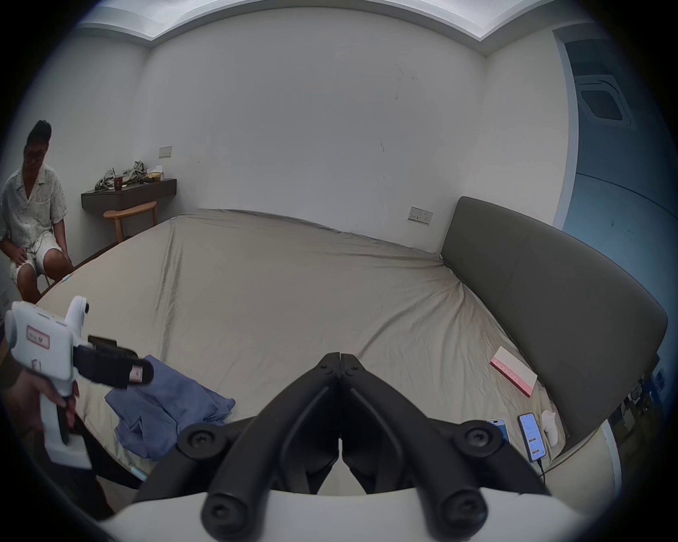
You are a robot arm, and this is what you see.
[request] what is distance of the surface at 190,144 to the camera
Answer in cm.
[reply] Its depth is about 110.8 cm.
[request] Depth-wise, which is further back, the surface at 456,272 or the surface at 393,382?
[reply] The surface at 456,272, by depth.
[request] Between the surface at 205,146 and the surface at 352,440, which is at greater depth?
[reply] It's the surface at 205,146.
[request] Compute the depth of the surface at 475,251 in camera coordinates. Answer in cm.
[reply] Looks like 101.0 cm.
